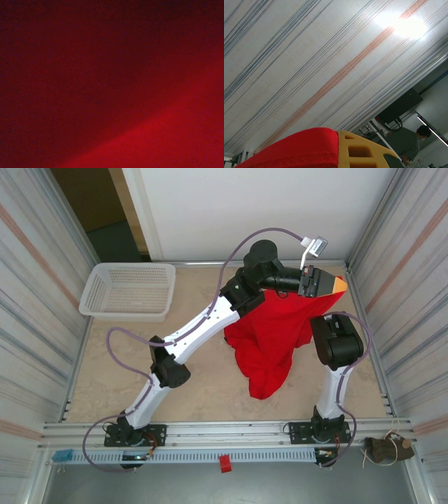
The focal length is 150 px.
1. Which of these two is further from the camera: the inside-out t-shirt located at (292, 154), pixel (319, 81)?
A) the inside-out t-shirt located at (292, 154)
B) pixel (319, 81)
B
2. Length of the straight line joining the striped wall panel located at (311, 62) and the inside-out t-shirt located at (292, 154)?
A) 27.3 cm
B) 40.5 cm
B
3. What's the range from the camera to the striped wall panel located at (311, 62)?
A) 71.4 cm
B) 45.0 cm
B
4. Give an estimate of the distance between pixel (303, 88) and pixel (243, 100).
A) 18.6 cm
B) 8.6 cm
A
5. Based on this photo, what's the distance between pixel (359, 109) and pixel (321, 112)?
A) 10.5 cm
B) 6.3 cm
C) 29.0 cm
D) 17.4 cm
D
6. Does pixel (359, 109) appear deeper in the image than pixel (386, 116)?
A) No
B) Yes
A
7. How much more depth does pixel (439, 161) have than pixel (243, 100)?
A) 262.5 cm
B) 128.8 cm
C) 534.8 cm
A
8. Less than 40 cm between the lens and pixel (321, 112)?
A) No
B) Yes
A
